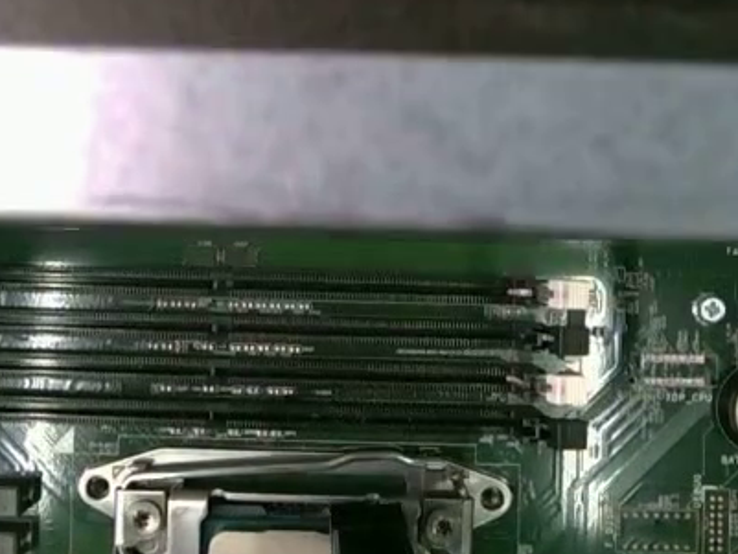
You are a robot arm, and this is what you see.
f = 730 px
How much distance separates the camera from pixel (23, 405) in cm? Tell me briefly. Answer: 17.0 cm from the camera.
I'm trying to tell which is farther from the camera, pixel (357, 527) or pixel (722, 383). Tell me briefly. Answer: Pixel (722, 383), I'd say.
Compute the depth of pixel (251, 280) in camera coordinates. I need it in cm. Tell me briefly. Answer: Its depth is about 17.3 cm.
